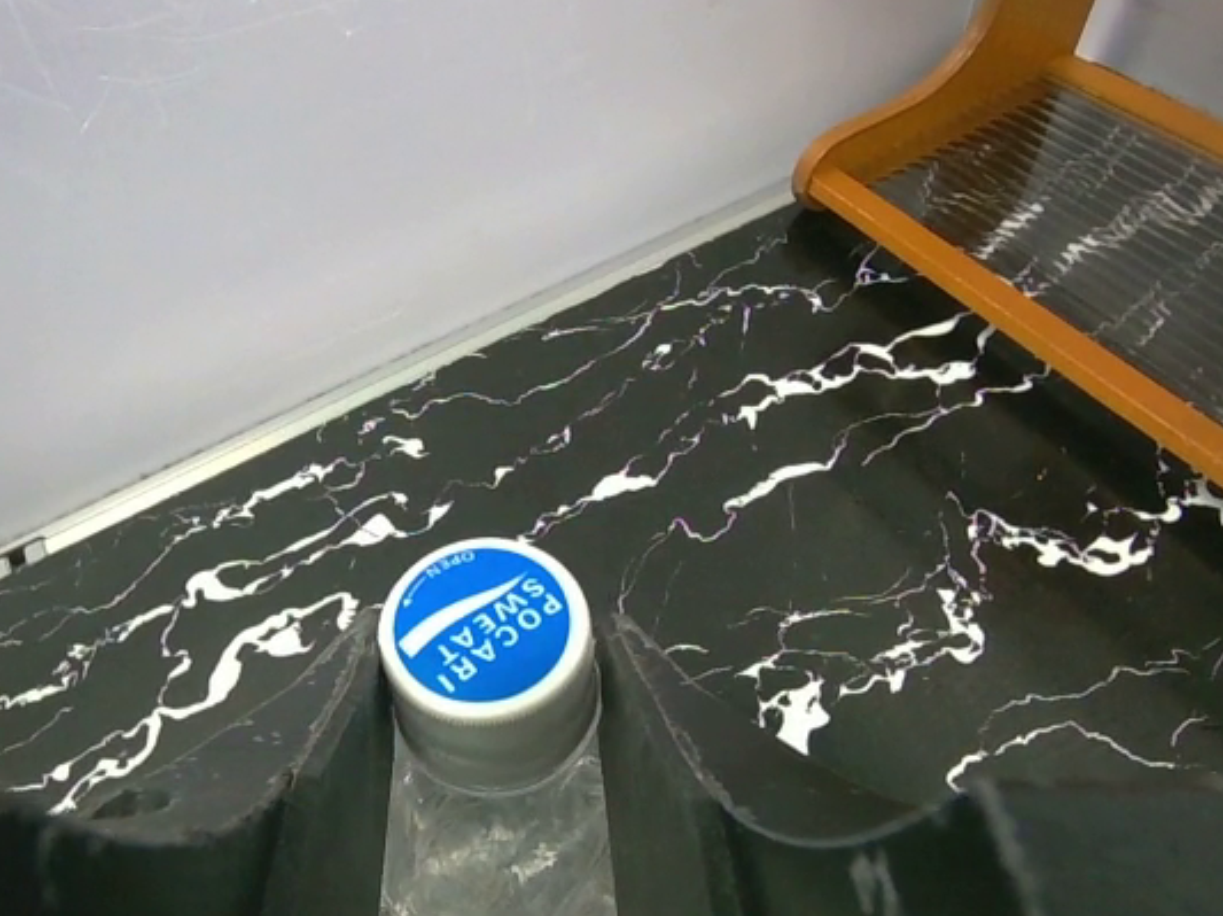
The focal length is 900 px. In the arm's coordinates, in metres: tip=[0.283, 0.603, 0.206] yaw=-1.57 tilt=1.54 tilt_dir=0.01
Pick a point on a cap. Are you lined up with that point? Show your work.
Cap: pixel (487, 623)
Spot straight below the gripper: (498, 634)
Gap right in the picture ≈ 0.002 m
Gap up in the picture ≈ -0.013 m
Picture right, in the arm's axes = (cos(yaw), sin(yaw)) = (cos(-1.57), sin(-1.57)) = (0.001, -1.000)
Picture up, in the arm's axes = (-sin(yaw), cos(yaw)) = (1.000, 0.001)
Move = gap right × picture right + gap up × picture up = 0.002 × (0.001, -1.000) + (-0.013) × (1.000, 0.001) = (-0.013, -0.002) m
Target = tip + move = (0.283, 0.603) + (-0.013, -0.002) = (0.270, 0.601) m
Length of the move = √((-0.013)² + (-0.002)²) = 0.013 m
Lined up (within 0.02 m)? 0.013 < 0.02, so yes
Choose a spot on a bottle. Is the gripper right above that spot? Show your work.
Bottle: pixel (496, 873)
Spot straight below the gripper: (498, 634)
Gap right in the picture ≈ -0.004 m
Gap up in the picture ≈ -0.031 m
Picture right, in the arm's axes = (cos(yaw), sin(yaw)) = (cos(-1.57), sin(-1.57)) = (0.001, -1.000)
Picture up, in the arm's axes = (-sin(yaw), cos(yaw)) = (1.000, 0.001)
Move = gap right × picture right + gap up × picture up = -0.004 × (0.001, -1.000) + (-0.031) × (1.000, 0.001) = (-0.031, 0.004) m
Target = tip + move = (0.283, 0.603) + (-0.031, 0.004) = (0.252, 0.607) m
Length of the move = √((-0.031)² + 0.004²) = 0.031 m
Lined up (within 0.02 m)? 0.031 ≥ 0.02, so no
